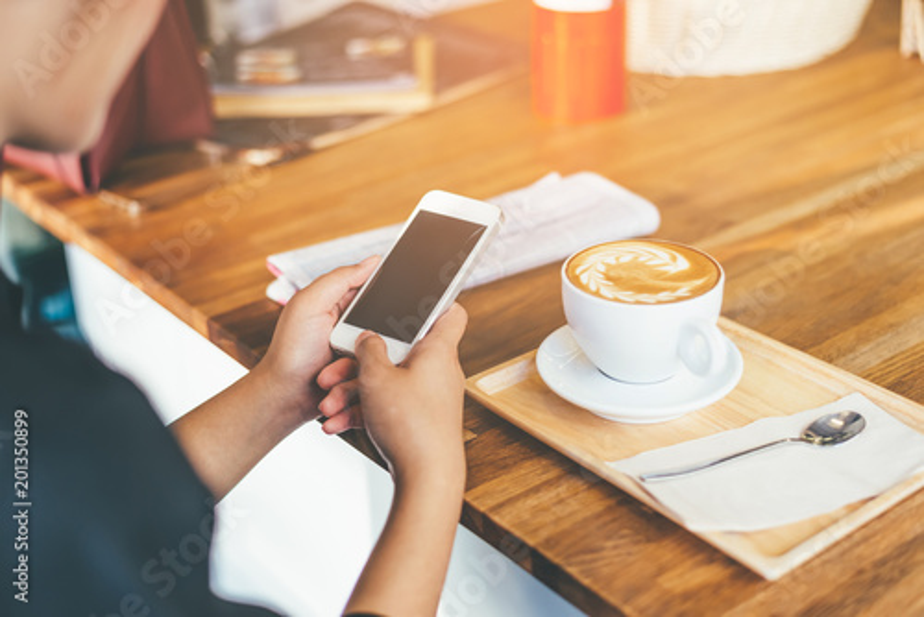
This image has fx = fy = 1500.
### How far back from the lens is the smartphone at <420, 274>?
103.1 centimetres, roughly.

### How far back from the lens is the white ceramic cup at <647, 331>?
92.9 centimetres, roughly.

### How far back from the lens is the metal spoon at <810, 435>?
92.4 centimetres, roughly.

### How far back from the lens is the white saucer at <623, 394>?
95.7 centimetres, roughly.

